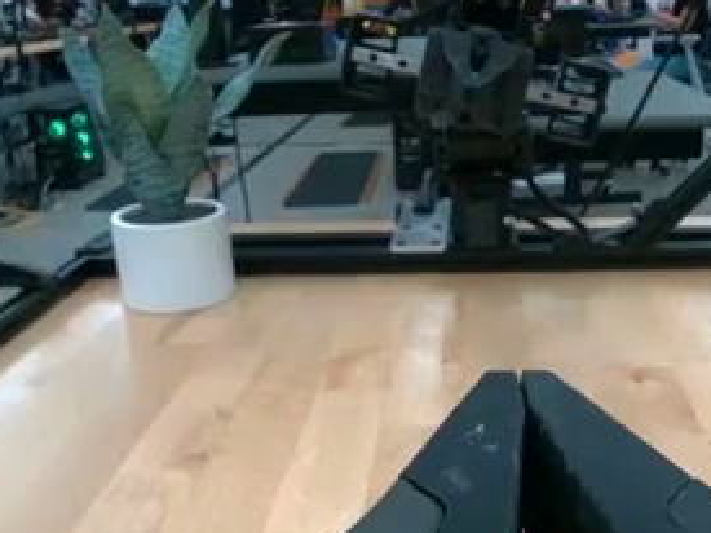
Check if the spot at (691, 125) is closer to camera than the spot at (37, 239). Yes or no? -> Yes
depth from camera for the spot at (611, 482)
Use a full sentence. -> The estimated depth of the spot at (611, 482) from the camera is 7.2 cm.
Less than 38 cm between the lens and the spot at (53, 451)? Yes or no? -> No
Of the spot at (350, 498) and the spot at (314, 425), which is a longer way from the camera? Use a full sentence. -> Depth comparison of the spot at (350, 498) and the spot at (314, 425): the farther is the spot at (314, 425).
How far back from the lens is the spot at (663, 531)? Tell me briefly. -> The camera depth at the spot at (663, 531) is 6.3 cm.
